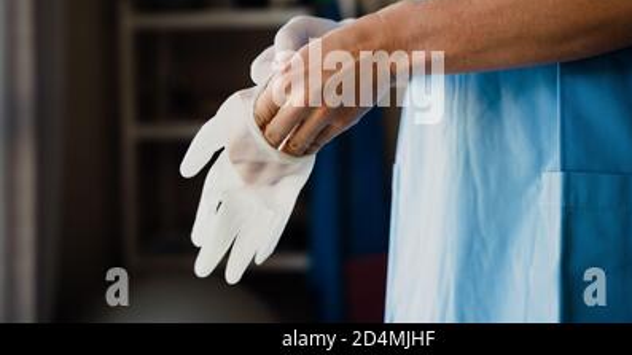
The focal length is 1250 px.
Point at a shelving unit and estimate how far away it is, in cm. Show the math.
Pixel: (175, 126)
Opposite edges: (163, 266), (182, 15)
Apparent size = √((182 − 163)² + (266 − 15)²) = 252 px
True size ≈ 53.9 cm
Distance from the camera = focal length × true size / apparent size = 1250 × 53.9 / 252 = 267.4 cm
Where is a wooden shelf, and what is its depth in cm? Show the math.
Pixel: (214, 19)
Opposite edges: (128, 23), (304, 13)
Apparent size = √((304 − 128)² + (23 − 13)²) = 176 px
True size ≈ 37.4 cm
Distance from the camera = focal length × true size / apparent size = 1250 × 37.4 / 176 = 265.6 cm
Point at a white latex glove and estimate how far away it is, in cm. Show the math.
Pixel: (241, 188)
Opposite edges: (237, 280), (245, 89)
Apparent size = √((245 − 237)² + (280 − 89)²) = 191 px
True size ≈ 21.0 cm
Distance from the camera = focal length × true size / apparent size = 1250 × 21.0 / 191 = 137.4 cm
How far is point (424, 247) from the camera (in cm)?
142.1
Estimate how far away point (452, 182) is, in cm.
139.0
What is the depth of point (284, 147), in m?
1.340
